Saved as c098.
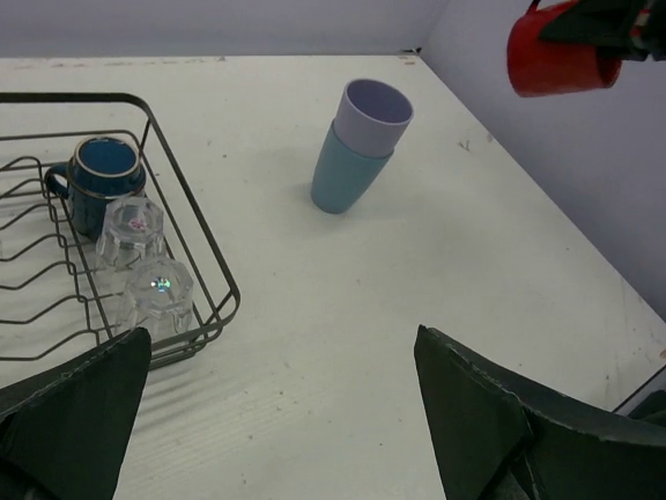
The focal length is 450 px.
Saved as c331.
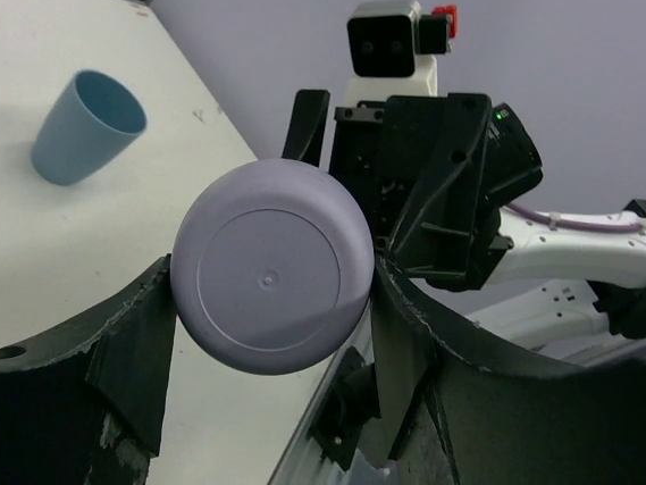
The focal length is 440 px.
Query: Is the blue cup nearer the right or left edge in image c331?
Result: left
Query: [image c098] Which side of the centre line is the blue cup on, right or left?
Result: left
